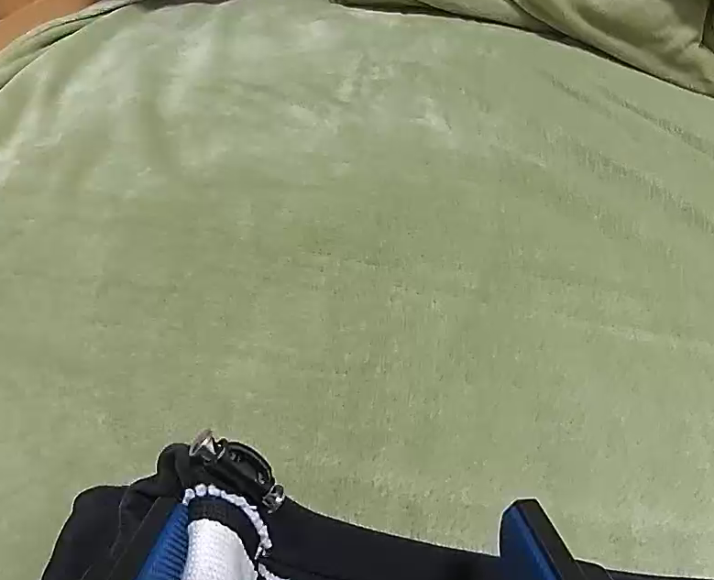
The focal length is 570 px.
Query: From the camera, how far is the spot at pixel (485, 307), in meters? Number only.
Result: 0.229
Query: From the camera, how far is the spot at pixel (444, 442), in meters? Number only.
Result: 0.182
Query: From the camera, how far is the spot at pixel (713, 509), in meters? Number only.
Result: 0.163
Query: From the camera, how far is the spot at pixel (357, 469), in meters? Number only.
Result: 0.174
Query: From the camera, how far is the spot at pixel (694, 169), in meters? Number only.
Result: 0.341
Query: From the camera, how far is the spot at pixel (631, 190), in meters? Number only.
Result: 0.308
